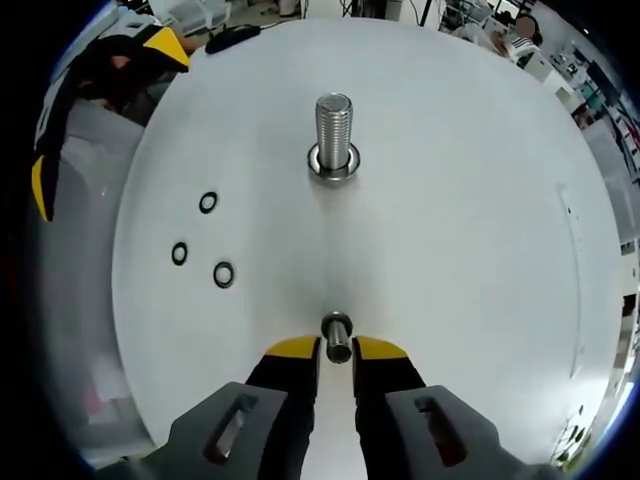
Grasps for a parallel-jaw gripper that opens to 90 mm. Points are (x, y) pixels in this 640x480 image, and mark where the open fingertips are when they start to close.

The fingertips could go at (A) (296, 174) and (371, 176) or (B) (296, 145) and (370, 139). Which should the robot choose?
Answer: B

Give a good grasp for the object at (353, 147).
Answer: [[299, 142], [367, 142]]

